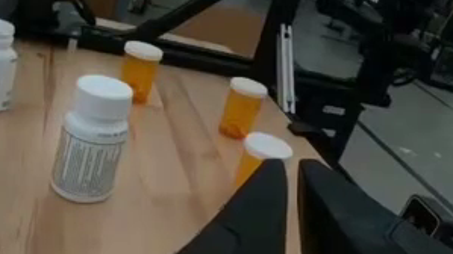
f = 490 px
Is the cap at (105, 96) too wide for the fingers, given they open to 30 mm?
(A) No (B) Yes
(B)
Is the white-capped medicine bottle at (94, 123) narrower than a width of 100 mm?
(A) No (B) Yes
(B)
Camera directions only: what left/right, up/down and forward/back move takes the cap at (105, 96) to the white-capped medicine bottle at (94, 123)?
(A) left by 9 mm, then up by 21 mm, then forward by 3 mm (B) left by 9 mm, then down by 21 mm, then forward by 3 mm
(B)
